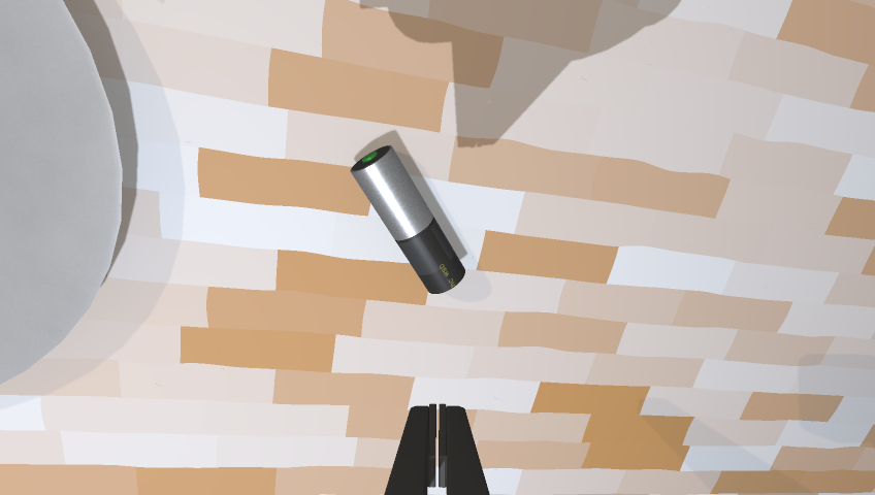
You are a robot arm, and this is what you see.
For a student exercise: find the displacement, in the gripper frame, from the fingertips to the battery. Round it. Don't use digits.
one centimetre left, two centimetres up, eleven centimetres forward
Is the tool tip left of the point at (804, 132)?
yes
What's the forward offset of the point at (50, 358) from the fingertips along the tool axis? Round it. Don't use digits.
ten centimetres
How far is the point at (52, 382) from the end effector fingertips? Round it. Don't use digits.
twenty-two centimetres
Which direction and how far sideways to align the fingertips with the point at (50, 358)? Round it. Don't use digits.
eighteen centimetres left
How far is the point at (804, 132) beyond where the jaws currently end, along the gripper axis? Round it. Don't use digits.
sixteen centimetres
